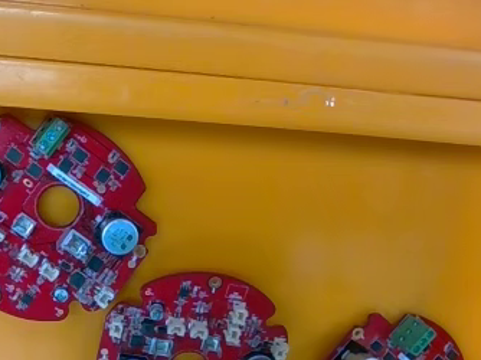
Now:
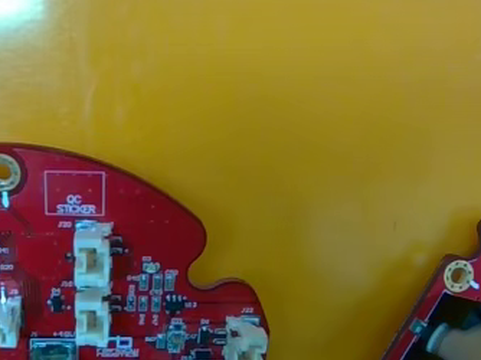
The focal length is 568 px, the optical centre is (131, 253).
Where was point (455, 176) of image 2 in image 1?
[363, 296]
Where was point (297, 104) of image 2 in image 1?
[312, 264]
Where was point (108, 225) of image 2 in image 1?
[244, 303]
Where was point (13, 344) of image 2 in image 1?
[205, 338]
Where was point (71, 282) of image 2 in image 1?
[227, 319]
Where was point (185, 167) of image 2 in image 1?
[268, 280]
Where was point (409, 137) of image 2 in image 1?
[350, 281]
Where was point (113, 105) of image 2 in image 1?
[248, 256]
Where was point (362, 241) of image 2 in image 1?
[325, 314]
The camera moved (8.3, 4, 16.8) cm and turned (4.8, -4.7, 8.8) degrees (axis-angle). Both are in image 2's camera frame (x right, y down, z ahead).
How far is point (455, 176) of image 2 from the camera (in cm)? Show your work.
Match in image 1: (363, 296)
Lens distortion: small
With the camera's turn undone = (363, 296) rotated by (-4.8, 4.7, -8.8) degrees = (429, 305)
Disparity in y = 305 - 176 = 129 px
Pixels from centre = 305 - 253 = 52 px
Depth = (focal length × move down - pixels from centre × move ahead) / disparity = (568 × 4 - 52 × 16.8) / 129 = (2272 - 873.6) / 129 = 1398.4 / 129 = 10.8 cm
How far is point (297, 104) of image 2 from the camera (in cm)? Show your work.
Match in image 1: (312, 264)
Lens distortion: small
With the camera's turn undone = (312, 264) rotated by (-4.8, 4.7, -8.8) degrees = (369, 280)
Disparity in y = 280 - 104 = 176 px
Pixels from centre = 280 - 253 = 27 px
Depth = (focal length × move down - pixels from centre × move ahead) / disparity = (568 × 4 - 27 × 16.8) / 176 = (2272 - 453.6) / 176 = 1818.4 / 176 = 10.3 cm
